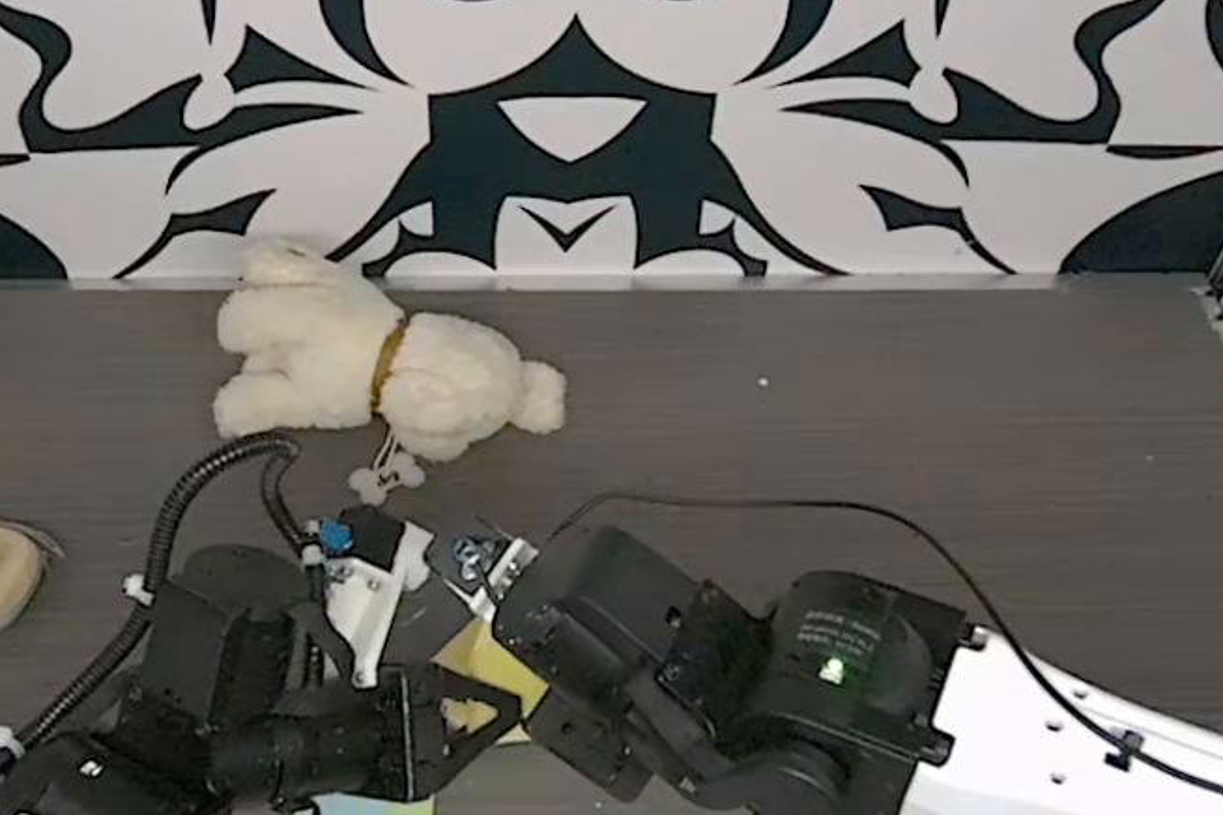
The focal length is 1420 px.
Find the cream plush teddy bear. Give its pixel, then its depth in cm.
(305, 339), 105.3 cm
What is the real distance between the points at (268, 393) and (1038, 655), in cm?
70.6
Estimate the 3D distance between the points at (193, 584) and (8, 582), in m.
0.428
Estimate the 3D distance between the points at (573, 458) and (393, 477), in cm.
14.2
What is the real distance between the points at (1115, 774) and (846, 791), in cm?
8.6
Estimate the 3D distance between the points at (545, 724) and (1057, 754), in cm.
24.1
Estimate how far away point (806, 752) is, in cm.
47.8
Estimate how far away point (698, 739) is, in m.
0.517
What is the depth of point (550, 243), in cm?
123.5
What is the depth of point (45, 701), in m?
0.627
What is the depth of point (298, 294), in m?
1.058
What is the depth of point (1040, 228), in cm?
123.1
